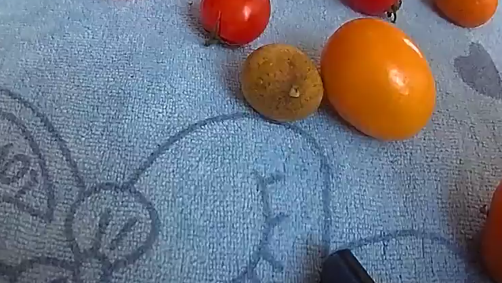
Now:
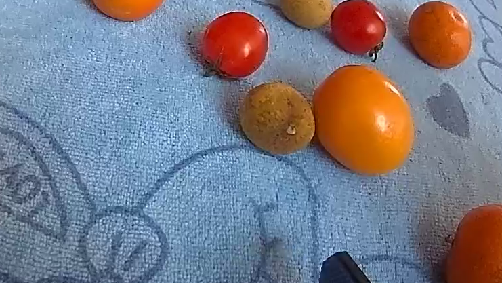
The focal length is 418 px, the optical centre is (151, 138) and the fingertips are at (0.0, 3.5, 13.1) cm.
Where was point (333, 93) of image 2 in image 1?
[341, 50]
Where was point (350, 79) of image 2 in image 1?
[359, 34]
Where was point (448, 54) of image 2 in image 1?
[474, 10]
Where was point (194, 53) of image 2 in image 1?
[194, 24]
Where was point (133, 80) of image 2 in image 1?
[128, 54]
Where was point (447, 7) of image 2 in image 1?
out of view
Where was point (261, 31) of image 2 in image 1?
out of view
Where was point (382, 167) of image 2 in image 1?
[403, 131]
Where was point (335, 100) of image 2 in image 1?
[343, 58]
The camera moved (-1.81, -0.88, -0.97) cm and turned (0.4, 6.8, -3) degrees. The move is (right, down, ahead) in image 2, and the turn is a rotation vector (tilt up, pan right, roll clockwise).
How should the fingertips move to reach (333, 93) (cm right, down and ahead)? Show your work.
Same point in image 1: (341, 50)
Lens distortion: noticeable, but triangulation still works here
Without the rotation = (341, 50) rotated by (-0.4, -6.8, 3) degrees = (288, 65)
Shift in x = 288 − 333 = -45 px
Pixels from centre = 288 − 151 = 137 px
Depth = (focal length × move right − pixels from centre × move ahead) / shift = (418 × (-1.81) − 137 × (-0.97)) / (-45) = (-756.58 − (-132.89)) / (-45) = -623.69 / (-45) = 13.9 cm
Right of the camera ≈ 6.5 cm
Down from the camera ≈ -1.6 cm
From the fingertips = (right, down, depth) − fingertips = (6.5, -1.6, 13.9) − (0.0, 3.5, 13.1) = (6.5, -5.1, 0.8) cm
Would the fingertips close on that exact spot? no
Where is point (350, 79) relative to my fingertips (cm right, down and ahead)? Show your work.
Same point in image 1: (359, 34)
Lens distortion: noticeable, but triangulation still works here
Without the rotation = (359, 34) rotated by (-0.4, -6.8, 3) degrees = (305, 51)
Shift in x = 305 − 350 = -45 px
Pixels from centre = 305 − 151 = 154 px
Depth = (focal length × move right − pixels from centre × move ahead) / shift = (418 × (-1.81) − 154 × (-0.97)) / (-45) = (-756.58 − (-149.38)) / (-45) = -607.2 / (-45) = 13.5 cm
Right of the camera ≈ 7.1 cm
Down from the camera ≈ -2.1 cm
From the fingertips = (right, down, depth) − fingertips = (7.1, -2.1, 13.5) − (0.0, 3.5, 13.1) = (7.1, -5.6, 0.4) cm
Would the fingertips close on that exact spot? no
